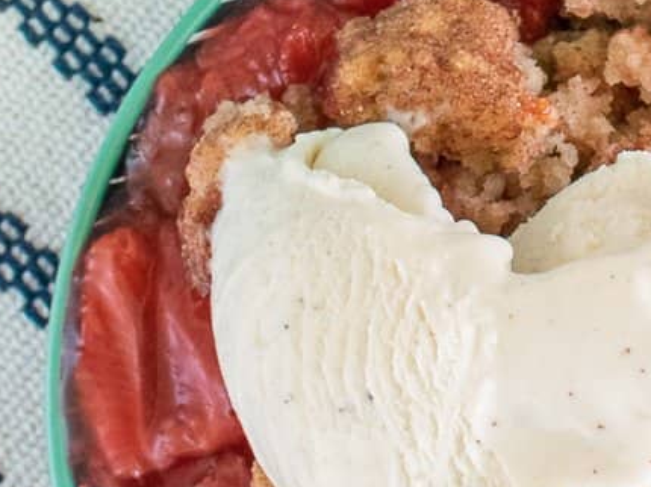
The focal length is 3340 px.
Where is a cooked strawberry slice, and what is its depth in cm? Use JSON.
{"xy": [143, 363], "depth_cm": 45.2}
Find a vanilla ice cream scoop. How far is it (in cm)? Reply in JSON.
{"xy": [565, 386], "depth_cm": 41.7}
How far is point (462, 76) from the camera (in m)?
0.440
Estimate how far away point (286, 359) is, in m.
0.425
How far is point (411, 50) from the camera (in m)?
0.442
